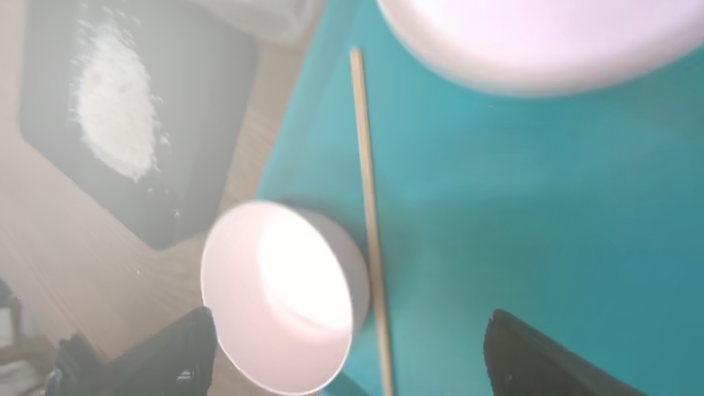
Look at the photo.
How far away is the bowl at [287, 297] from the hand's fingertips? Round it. 7 inches
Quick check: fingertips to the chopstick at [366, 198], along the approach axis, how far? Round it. 5 inches
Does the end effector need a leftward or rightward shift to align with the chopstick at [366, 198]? right
